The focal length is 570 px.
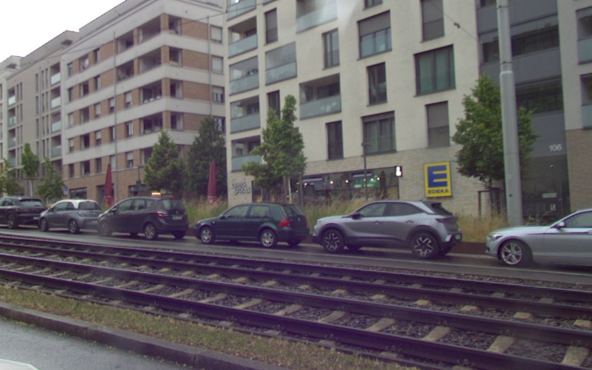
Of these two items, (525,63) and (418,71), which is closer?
(525,63)

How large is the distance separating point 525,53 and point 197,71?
30360 millimetres

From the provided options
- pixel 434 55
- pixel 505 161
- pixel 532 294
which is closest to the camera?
pixel 532 294

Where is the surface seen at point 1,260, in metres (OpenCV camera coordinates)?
(-6.66, 1.68, 11.98)

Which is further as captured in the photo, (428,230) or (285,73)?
(285,73)

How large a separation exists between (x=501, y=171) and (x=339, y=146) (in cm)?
1515

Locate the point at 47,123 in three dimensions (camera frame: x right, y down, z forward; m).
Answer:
(-30.77, -7.43, 66.40)

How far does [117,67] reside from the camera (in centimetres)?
5453

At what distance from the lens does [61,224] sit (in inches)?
934

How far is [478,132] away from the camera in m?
21.9

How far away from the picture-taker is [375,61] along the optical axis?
34519 millimetres

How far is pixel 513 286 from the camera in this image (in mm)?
9762

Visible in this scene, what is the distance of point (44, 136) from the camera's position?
6640 cm

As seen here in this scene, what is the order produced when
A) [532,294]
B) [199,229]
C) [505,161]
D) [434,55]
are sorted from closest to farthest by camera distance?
[532,294] → [199,229] → [505,161] → [434,55]

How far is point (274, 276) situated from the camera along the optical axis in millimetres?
10258

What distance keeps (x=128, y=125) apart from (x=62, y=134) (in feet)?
47.6

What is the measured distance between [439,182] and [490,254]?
56.1 ft

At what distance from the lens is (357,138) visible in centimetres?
3539

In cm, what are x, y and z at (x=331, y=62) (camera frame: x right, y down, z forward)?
(212, -757, 3702)

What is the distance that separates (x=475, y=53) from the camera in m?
30.7

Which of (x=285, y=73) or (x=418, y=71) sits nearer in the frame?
(x=418, y=71)

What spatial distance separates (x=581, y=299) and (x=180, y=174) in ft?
97.4

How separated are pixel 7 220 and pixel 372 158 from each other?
20.7 metres
